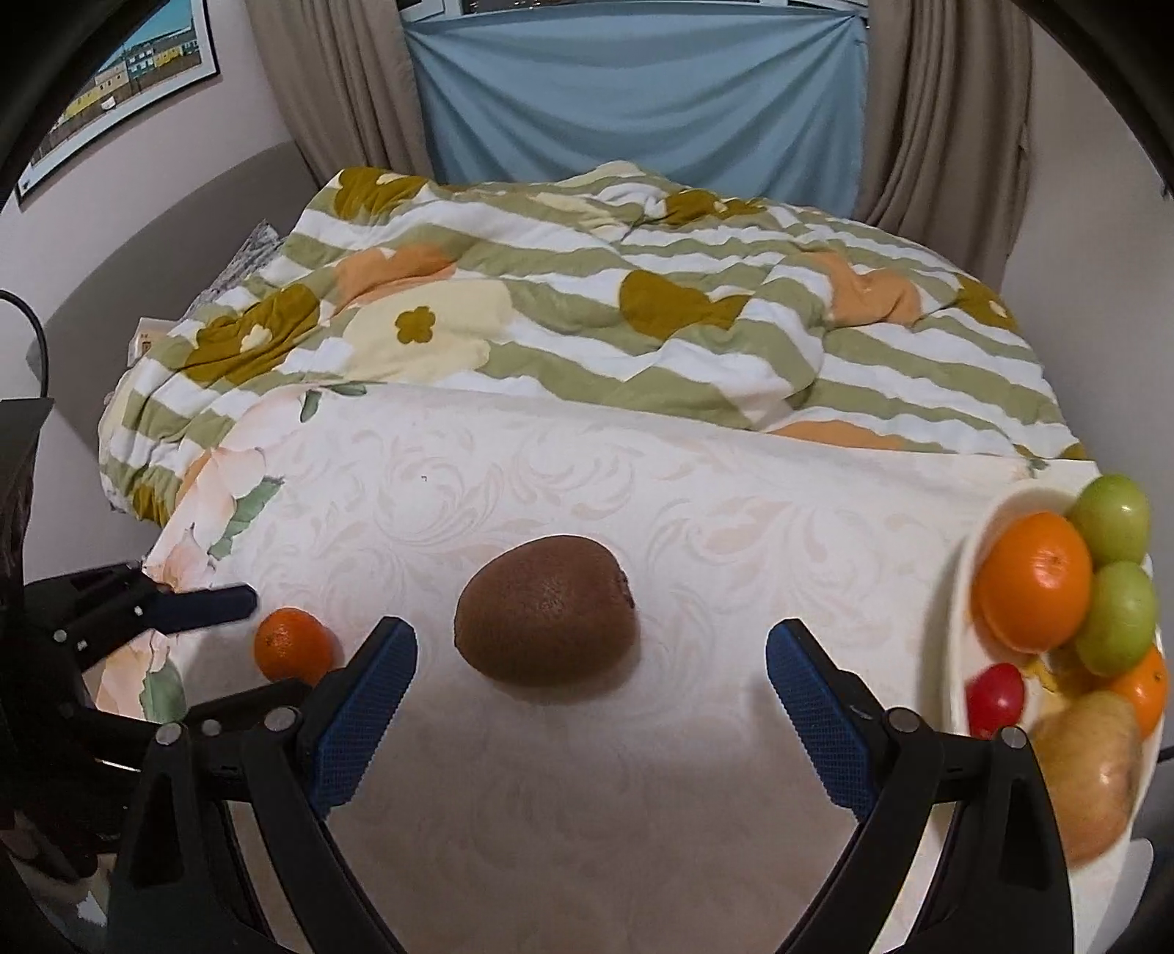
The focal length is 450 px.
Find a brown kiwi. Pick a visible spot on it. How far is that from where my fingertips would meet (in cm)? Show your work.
Where the fingertips would meet: at (591, 625), depth ≈ 12.9 cm
Brown kiwi: at (548, 614), depth ≈ 13.4 cm
Ahead = object depth − fingertip depth = 13.4 − 12.9 = 0.5 cm
Right of the fingertips ≈ -1.3 cm
Down from the fingertips ≈ -0.2 cm
Distance = √(ahead² + right² + down²) = √(0.5² + (-1.3)² + (-0.2)²) = 1.4 cm
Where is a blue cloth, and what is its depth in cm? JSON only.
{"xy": [564, 114], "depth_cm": 95.1}
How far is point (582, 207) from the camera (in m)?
0.759
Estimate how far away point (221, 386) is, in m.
0.622
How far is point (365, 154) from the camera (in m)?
0.947
